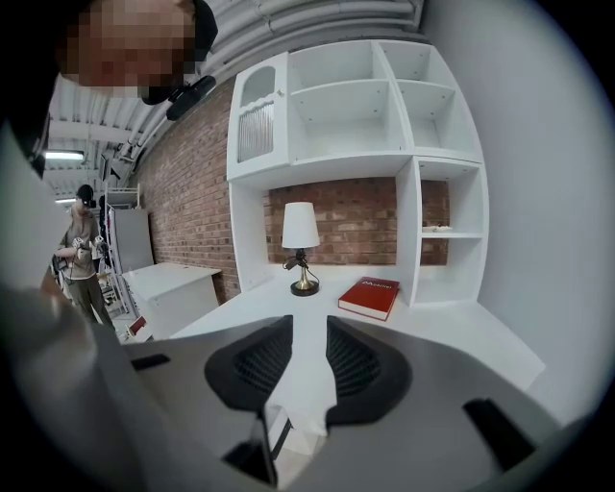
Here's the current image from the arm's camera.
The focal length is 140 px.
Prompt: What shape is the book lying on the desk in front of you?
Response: Flat and rectangular

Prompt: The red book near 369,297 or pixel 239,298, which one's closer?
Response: Should be the red book near 369,297.

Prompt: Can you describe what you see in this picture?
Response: I see a white desk with shelves above it in front of a brick wall, with a lamp and a book on the desktop, my gripper in the foreground, and people off to the left.

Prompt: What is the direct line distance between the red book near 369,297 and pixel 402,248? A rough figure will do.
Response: That's roughly 0.25 m.

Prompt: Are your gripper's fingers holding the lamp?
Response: No, the lamp is standing on the desk.

